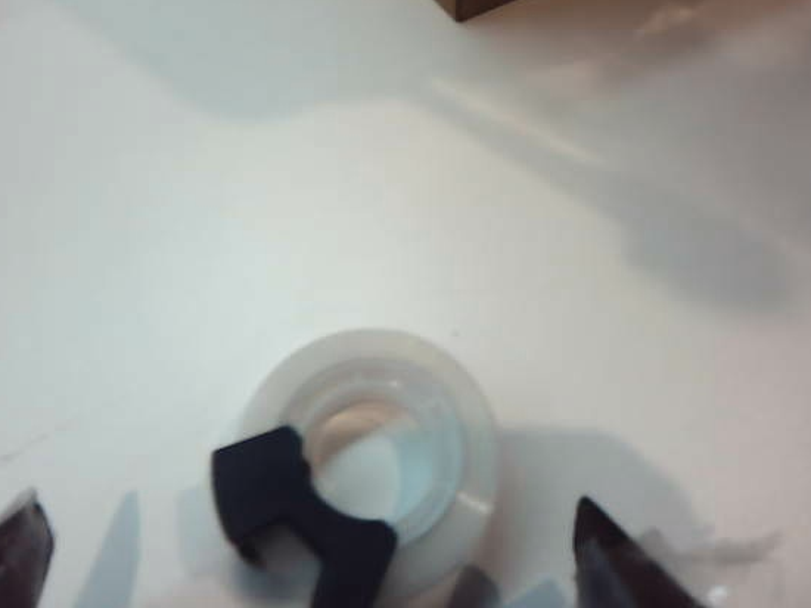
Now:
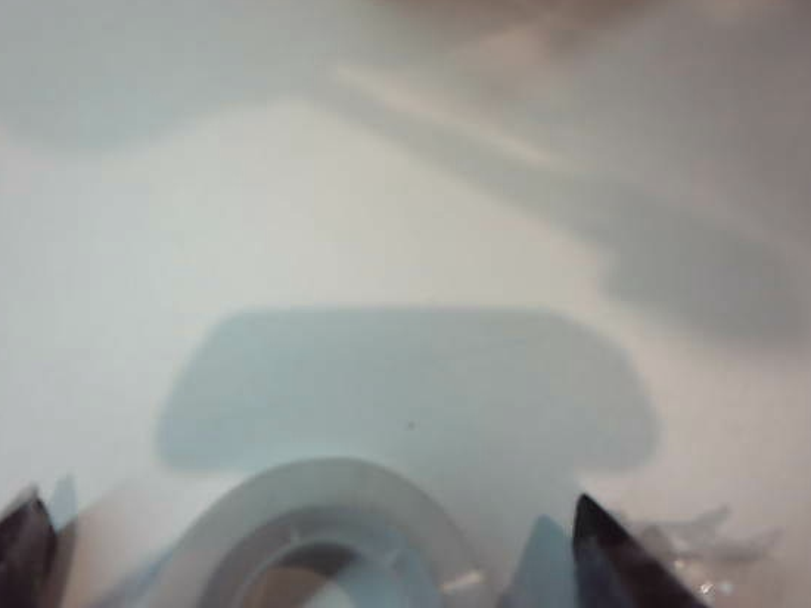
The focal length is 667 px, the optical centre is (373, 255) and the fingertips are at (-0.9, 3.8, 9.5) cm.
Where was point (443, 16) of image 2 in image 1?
[523, 50]
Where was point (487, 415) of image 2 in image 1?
[520, 337]
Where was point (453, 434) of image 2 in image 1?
[492, 345]
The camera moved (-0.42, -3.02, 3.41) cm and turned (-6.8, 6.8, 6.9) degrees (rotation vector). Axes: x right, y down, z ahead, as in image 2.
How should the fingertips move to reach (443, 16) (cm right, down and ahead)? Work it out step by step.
Same point in image 1: (523, 50)
Lens distortion: small
With the camera's turn undone = (523, 50) rotated by (6.8, -6.8, -6.9) degrees = (416, -48)
Parallax in y = -48 - 16 = -64 px
Pixels from centre = -48 - 255 = -303 px
Depth = (focal length * move down - pixels from centre * move ahead) / parallax = (667 * (-3.02) - (-303) * 3.41) / (-64) = (-2014.34 - (-1033.23)) / (-64) = -981.11 / (-64) = 15.3 cm
Right of the camera = (x - centre x) * depth / focal length = (443 - 373) * 15.3 / 667 = 1.6 cm
Down from the camera = (y - centre y) * depth / focal length = (16 - 255) * 15.3 / 667 = -5.5 cm
Offset = (right, down, depth) - fingertips = (1.6, -5.5, 15.3) - (-0.9, 3.8, 9.5) = (2.5, -9.3, 5.8) cm
Between the fingers? no
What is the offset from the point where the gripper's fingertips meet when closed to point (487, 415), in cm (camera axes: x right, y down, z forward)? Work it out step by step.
Same point in image 1: (520, 337)
Lens distortion: small
With the camera's turn undone = (520, 337) rotated by (6.8, -6.8, -6.9) degrees = (442, 244)
Parallax in y = 244 - 415 = -171 px
Pixels from centre = 244 - 255 = -11 px
Depth = (focal length * move down - pixels from centre * move ahead) / parallax = (667 * (-3.02) - (-11) * 3.41) / (-171) = (-2014.34 - (-37.51)) / (-171) = -1976.83 / (-171) = 11.6 cm
Right of the camera = (x - centre x) * depth / focal length = (487 - 373) * 11.6 / 667 = 2.0 cm
Down from the camera = (y - centre y) * depth / focal length = (415 - 255) * 11.6 / 667 = 2.8 cm
Offset = (right, down, depth) - fingertips = (2.0, 2.8, 11.6) - (-0.9, 3.8, 9.5) = (2.9, -1.0, 2.1) cm
Between the fingers? no
